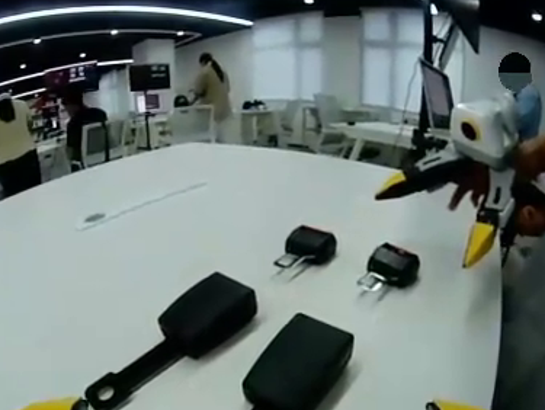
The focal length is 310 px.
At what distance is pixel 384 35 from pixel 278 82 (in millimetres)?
1888

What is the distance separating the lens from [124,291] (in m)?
0.28

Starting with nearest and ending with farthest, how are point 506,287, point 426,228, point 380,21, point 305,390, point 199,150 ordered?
point 305,390
point 506,287
point 426,228
point 199,150
point 380,21

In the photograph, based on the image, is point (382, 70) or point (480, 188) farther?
point (382, 70)

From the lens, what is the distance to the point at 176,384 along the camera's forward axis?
0.604 ft

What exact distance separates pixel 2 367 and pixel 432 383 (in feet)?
1.20

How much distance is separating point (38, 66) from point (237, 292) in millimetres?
6707

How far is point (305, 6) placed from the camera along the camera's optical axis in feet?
13.72

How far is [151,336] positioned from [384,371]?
0.19 metres

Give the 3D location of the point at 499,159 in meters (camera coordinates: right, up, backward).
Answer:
(0.238, 0.058, -0.259)

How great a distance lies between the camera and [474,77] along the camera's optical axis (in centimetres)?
294.1

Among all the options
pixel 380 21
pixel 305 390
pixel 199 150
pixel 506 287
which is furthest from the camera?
pixel 380 21

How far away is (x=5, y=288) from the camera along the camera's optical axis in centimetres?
27.2

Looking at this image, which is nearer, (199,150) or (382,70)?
(199,150)

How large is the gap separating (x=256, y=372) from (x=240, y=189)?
43.7 centimetres

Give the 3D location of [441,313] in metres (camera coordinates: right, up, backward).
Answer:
(0.168, -0.099, -0.257)

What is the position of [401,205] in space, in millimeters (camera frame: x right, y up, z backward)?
(235, 5, -526)

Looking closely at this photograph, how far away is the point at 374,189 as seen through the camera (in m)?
0.60

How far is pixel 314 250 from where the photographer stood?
336 mm

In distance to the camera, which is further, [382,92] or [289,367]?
[382,92]

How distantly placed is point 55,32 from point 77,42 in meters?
0.70

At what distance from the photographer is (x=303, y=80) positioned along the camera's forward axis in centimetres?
455.3

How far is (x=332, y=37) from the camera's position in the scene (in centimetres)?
416.0
